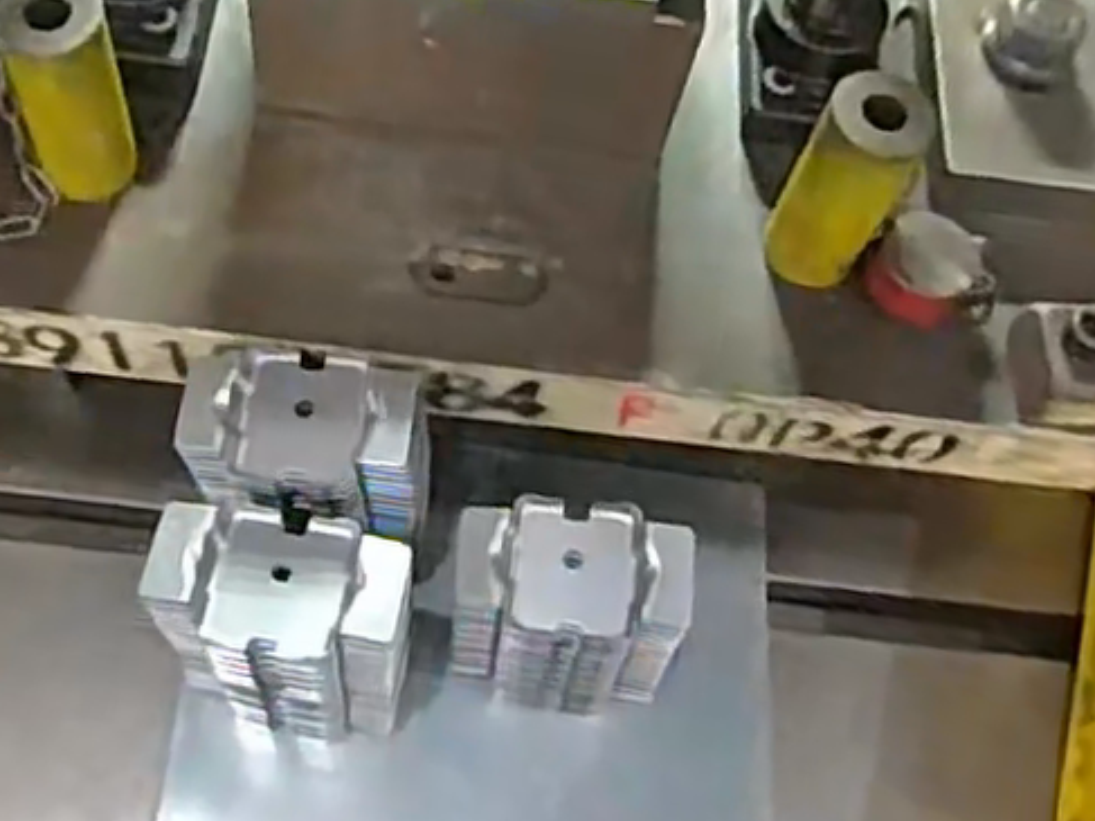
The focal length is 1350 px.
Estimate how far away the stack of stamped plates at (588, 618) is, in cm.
56.6
